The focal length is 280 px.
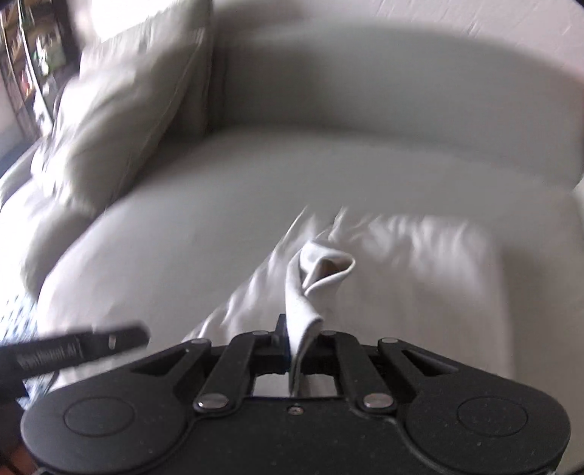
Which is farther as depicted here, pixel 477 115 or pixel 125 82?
pixel 125 82

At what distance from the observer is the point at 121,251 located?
1.058 feet

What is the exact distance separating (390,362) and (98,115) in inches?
27.22

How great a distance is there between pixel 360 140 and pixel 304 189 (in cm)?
18.1

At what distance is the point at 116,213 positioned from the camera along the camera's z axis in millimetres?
404

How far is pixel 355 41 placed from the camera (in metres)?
0.45

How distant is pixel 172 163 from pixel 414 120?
18.58 inches

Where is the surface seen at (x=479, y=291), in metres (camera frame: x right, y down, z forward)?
(0.168, 0.045, 0.207)

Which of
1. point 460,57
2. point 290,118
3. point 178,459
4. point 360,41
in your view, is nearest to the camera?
point 178,459

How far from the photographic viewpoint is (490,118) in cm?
37.8

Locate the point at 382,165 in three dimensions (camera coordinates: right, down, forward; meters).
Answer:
(0.134, -0.109, 0.395)

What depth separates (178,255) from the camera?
0.30 metres

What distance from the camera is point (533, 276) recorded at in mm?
208

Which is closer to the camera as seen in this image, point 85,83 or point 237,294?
point 237,294

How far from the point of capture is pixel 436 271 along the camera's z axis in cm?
23.3

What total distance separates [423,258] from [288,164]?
0.857ft

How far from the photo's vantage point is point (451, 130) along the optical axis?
42.4 centimetres
